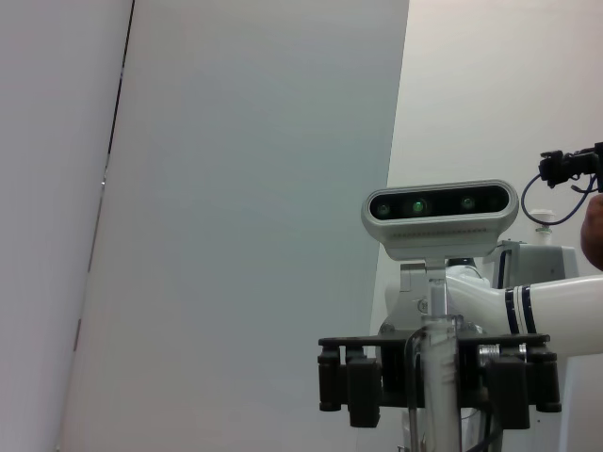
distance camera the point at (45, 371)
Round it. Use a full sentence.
Along the camera's viewing axis, the point at (45, 371) is 0.73 metres out.

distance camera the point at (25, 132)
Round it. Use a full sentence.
Along the camera's viewing axis, the point at (25, 132) is 0.61 metres out.

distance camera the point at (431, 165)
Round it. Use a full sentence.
Along the camera's viewing axis, the point at (431, 165) is 2.84 metres out.

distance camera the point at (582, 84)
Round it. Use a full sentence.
Along the camera's viewing axis, the point at (582, 84) is 2.86 metres out.

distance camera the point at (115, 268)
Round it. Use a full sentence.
Along the camera's viewing axis, the point at (115, 268) is 0.80 metres out.

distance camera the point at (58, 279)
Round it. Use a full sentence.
Along the camera's viewing axis, the point at (58, 279) is 0.73 metres out.

